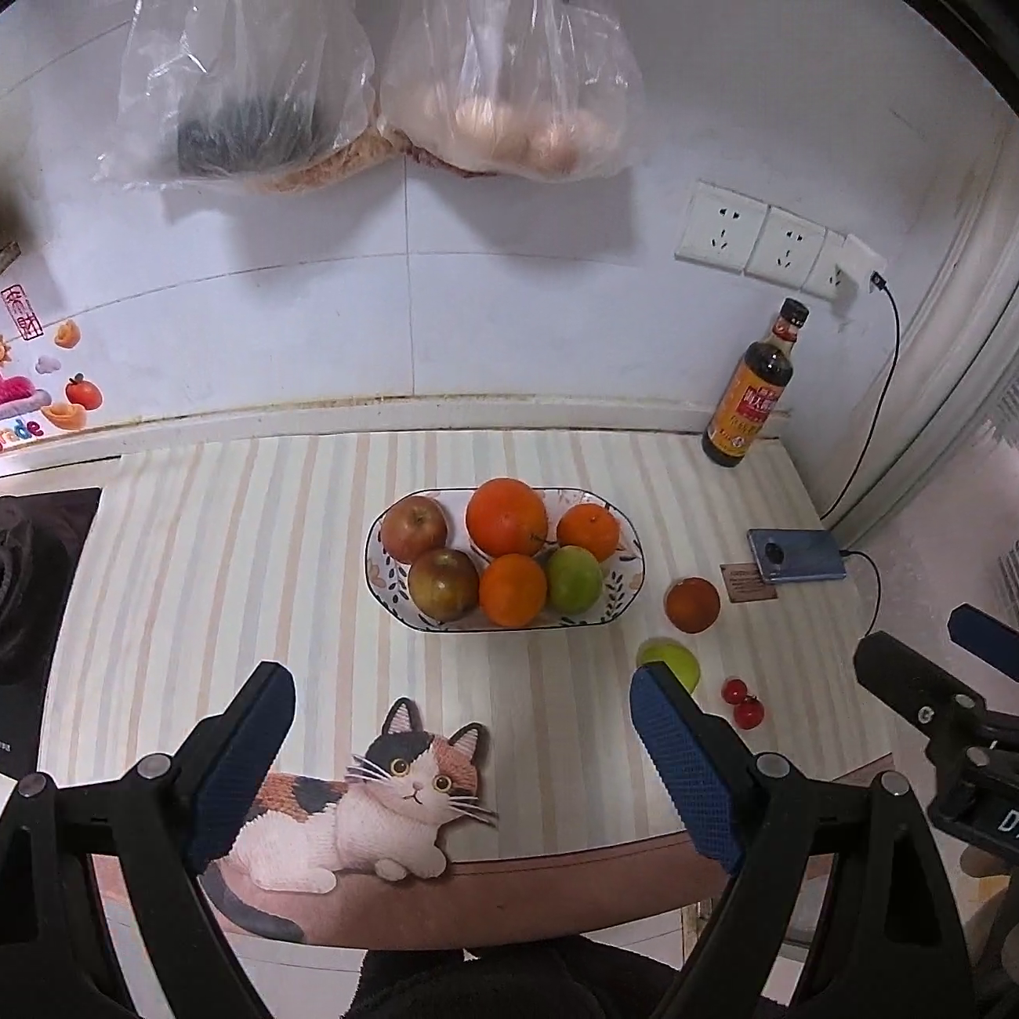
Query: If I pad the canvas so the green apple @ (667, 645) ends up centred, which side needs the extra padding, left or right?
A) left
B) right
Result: B)
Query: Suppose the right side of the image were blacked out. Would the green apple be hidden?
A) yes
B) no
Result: A)
